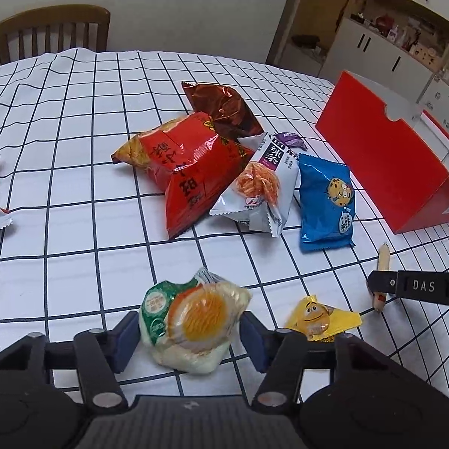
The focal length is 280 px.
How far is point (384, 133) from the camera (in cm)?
24.8
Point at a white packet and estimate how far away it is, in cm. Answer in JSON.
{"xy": [259, 198], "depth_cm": 19.2}
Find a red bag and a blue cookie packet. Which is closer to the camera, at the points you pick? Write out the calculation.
Red bag: at (194, 165), depth ~ 18.3 cm
Blue cookie packet: at (327, 195), depth ~ 20.8 cm
Compare the depths: 18.3 < 20.8
Closer to the camera: red bag
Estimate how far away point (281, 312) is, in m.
0.189
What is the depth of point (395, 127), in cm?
23.1
